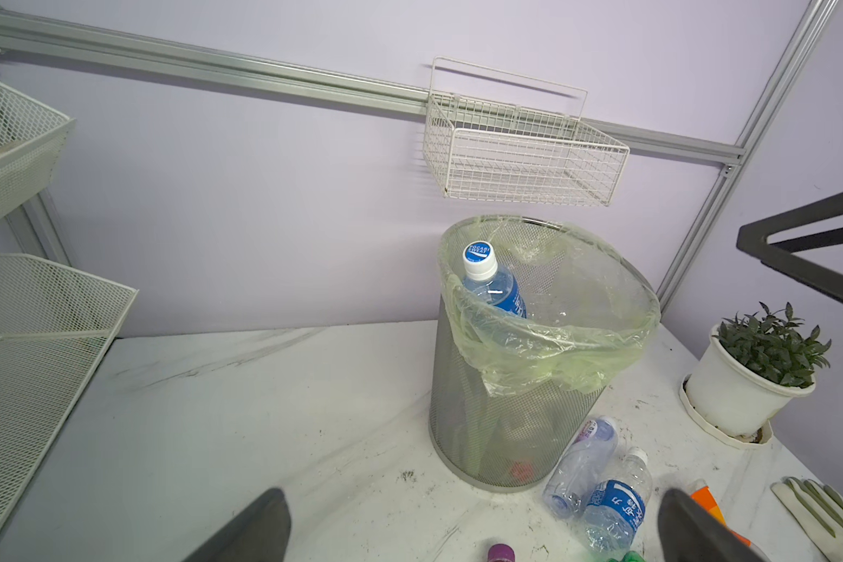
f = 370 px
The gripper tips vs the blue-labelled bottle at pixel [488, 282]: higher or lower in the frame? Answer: lower
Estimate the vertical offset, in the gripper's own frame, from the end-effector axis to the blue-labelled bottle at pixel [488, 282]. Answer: down: 55 mm
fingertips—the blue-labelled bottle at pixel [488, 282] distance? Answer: 269 mm
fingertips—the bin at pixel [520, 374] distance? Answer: 251 mm
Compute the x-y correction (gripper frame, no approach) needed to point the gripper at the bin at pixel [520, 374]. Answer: right: 45 mm; down: 122 mm
